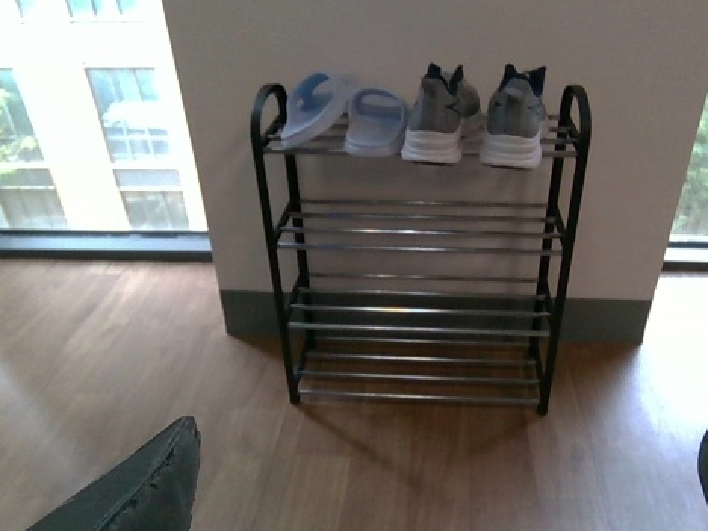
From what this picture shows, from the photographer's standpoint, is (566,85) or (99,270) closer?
(566,85)

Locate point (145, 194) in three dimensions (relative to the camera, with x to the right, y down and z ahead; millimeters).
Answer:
(-566, -192, 1712)

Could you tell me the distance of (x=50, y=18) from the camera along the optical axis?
4.960 feet

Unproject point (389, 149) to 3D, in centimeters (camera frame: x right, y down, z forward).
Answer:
(5.6, -17.9, 94.0)

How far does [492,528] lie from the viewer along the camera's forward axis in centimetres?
87.9

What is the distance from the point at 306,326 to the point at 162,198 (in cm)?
75.2

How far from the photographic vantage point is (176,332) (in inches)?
54.03

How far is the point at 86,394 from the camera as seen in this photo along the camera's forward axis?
3.947 ft

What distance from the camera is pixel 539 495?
36.38 inches

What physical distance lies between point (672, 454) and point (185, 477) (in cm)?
110.4

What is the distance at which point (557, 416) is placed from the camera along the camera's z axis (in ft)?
3.523

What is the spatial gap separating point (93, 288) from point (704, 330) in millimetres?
1468

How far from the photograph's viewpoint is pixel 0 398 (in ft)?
3.969

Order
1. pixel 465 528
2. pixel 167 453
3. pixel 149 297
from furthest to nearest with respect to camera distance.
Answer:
pixel 149 297, pixel 465 528, pixel 167 453

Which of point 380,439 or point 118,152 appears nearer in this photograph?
point 380,439

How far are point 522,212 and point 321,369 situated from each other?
0.502 metres

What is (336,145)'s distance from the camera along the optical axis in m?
0.981

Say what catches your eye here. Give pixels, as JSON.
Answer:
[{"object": "pale wall", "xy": [416, 11]}]
